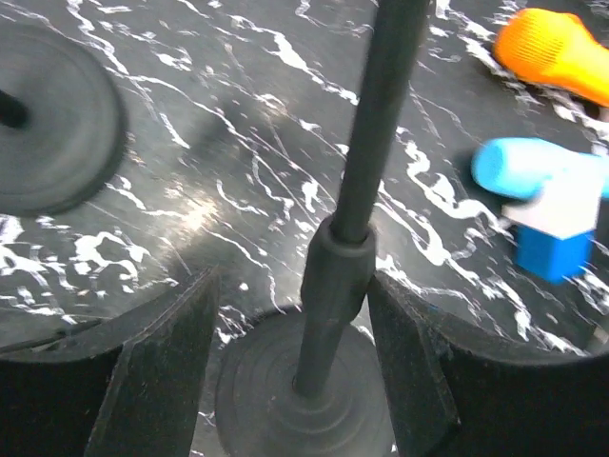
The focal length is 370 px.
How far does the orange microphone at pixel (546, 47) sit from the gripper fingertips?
About 26.8 cm from the orange microphone at pixel (546, 47).

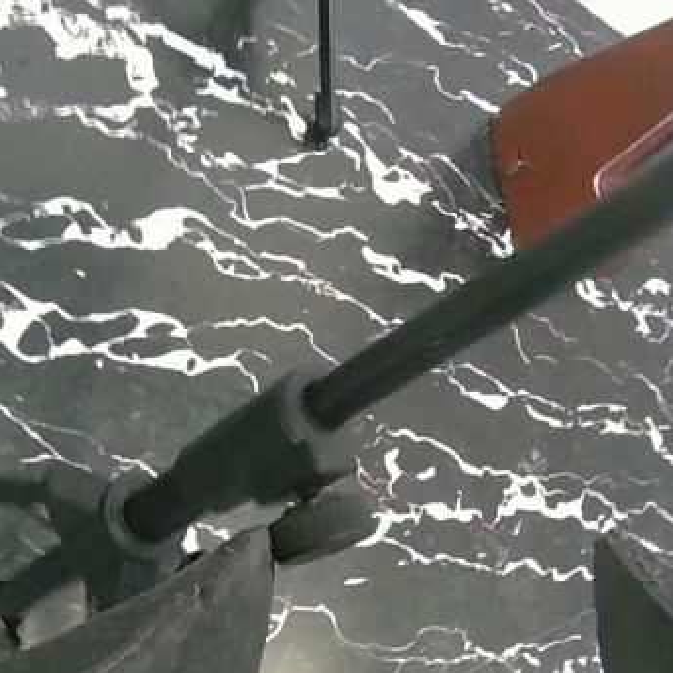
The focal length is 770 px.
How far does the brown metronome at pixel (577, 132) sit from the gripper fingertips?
About 35.4 cm from the brown metronome at pixel (577, 132).

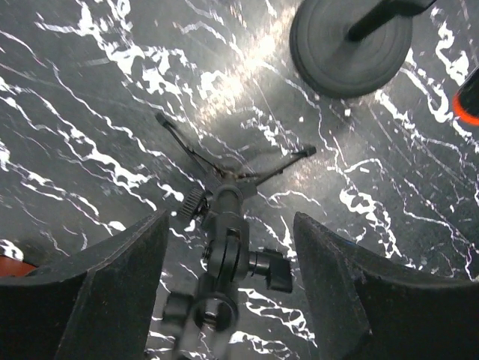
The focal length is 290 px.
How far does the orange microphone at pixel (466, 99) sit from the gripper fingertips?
About 17.3 cm from the orange microphone at pixel (466, 99).

